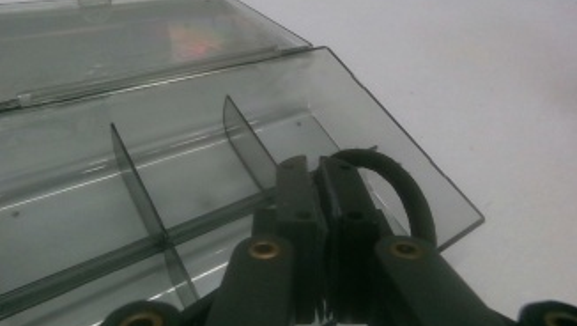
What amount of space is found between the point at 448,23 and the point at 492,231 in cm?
22.8

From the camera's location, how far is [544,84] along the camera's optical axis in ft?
1.16

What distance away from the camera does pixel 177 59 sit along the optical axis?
24.0cm

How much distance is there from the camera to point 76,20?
0.23 m

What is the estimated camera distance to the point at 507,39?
38.6 centimetres

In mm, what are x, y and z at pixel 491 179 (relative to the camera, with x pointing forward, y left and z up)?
(255, -133, -11)

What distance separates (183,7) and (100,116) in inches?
5.54

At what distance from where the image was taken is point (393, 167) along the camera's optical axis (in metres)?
0.11

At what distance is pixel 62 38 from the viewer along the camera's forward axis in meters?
0.22

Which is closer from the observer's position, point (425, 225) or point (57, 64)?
point (425, 225)

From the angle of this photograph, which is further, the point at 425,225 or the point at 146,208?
the point at 146,208

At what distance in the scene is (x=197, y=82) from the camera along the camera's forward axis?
0.18 metres

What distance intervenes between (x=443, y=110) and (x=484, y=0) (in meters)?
0.22

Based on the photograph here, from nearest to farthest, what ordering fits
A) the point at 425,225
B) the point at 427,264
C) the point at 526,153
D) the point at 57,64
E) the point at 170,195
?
the point at 427,264 → the point at 425,225 → the point at 170,195 → the point at 57,64 → the point at 526,153

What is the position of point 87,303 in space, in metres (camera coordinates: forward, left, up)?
(0.144, 0.077, -0.054)

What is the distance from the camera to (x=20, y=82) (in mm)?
195

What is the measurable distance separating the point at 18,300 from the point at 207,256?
0.07 metres
